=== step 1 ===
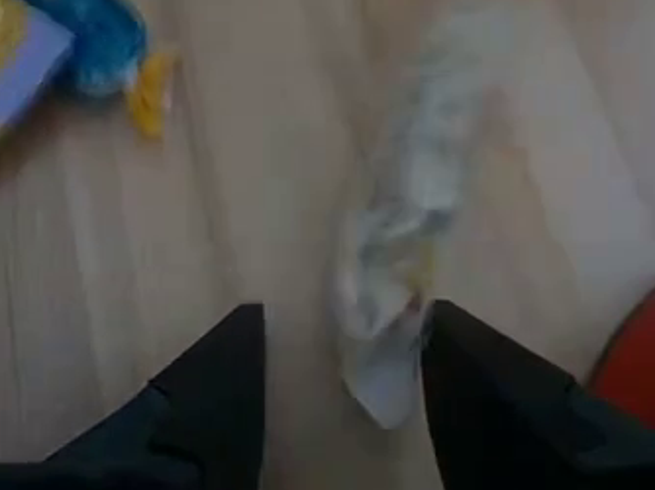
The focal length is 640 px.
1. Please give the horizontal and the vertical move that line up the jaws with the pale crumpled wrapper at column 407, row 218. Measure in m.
0.015 right, then 0.015 up
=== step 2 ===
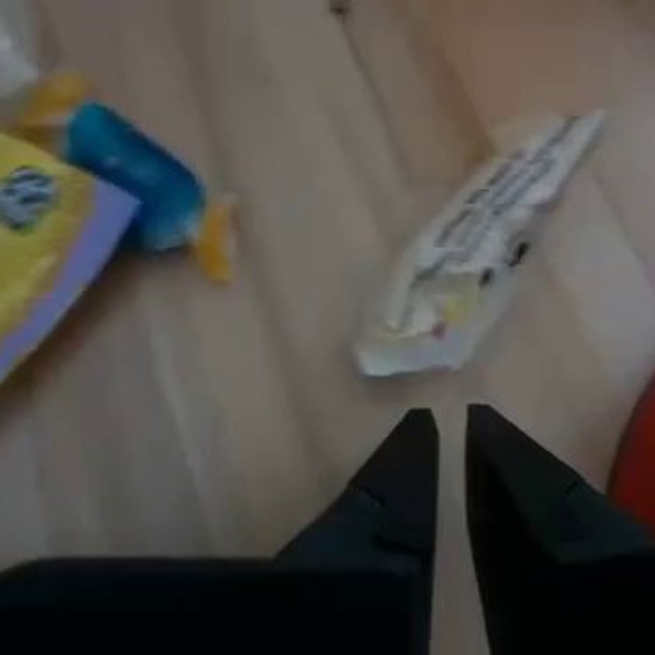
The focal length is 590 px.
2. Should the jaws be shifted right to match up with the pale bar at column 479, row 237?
Yes
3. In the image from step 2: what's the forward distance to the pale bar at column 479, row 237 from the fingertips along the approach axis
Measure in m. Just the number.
0.032
